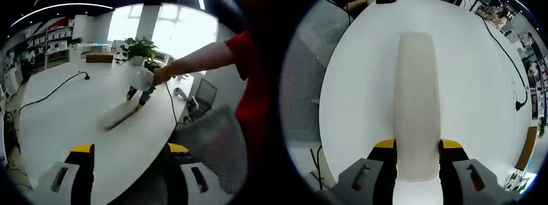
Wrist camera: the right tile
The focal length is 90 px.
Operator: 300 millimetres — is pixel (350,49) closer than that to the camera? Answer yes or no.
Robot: Yes
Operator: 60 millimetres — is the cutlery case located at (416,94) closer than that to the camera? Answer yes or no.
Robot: No
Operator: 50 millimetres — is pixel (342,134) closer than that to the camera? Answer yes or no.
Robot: No
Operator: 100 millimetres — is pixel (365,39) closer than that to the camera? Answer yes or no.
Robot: No
